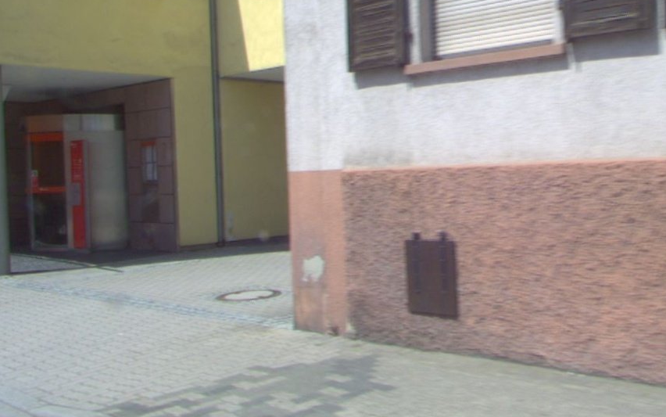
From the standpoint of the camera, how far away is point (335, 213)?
6.93 metres

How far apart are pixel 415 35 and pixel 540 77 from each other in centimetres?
120

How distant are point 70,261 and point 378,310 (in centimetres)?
897

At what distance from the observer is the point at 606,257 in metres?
4.83

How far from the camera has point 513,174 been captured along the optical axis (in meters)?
5.36

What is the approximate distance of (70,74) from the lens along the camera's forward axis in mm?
14239

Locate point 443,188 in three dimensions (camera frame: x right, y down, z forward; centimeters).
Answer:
(85, -14, 588)

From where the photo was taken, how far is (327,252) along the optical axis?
23.1ft

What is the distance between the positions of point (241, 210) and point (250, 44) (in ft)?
10.0

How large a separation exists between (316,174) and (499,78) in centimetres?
220

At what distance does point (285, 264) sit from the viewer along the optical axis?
40.1 feet

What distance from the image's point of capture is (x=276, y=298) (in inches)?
370

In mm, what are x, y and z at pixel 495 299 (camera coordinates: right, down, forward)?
(1182, 643, 5543)

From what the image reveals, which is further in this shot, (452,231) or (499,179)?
(452,231)

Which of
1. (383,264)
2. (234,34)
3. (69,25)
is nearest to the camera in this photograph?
(383,264)

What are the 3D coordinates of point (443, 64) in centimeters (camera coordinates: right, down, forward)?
(84, -106, 581)

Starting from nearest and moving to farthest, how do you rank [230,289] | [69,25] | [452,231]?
[452,231], [230,289], [69,25]

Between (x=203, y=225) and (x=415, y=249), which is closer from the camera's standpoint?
(x=415, y=249)

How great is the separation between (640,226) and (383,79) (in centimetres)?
259

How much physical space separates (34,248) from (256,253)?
494cm

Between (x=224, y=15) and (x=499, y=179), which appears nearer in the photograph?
(x=499, y=179)

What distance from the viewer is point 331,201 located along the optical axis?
6.97 metres

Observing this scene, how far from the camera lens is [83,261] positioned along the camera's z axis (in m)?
14.2
